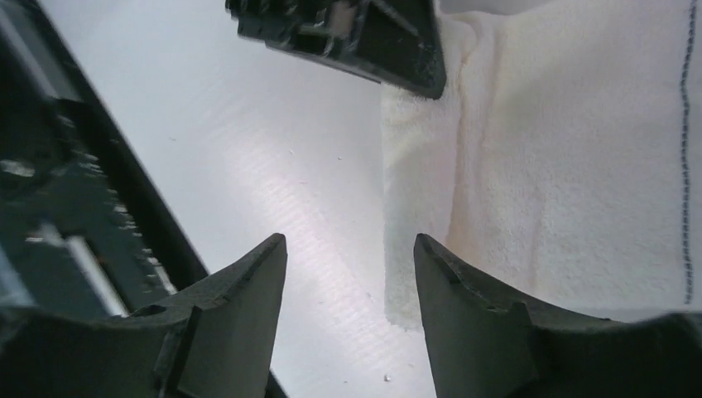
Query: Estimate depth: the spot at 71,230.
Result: 27 centimetres
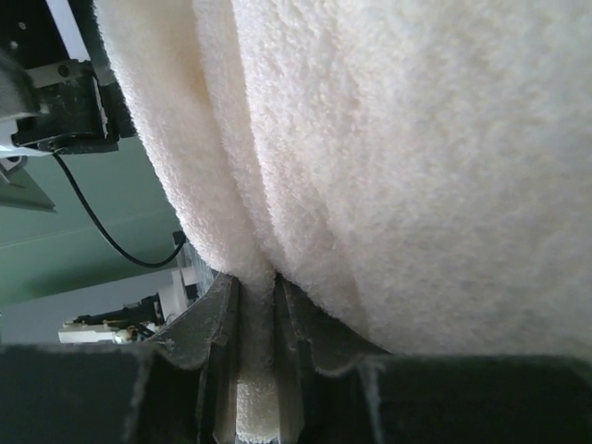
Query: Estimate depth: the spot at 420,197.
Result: 8 centimetres
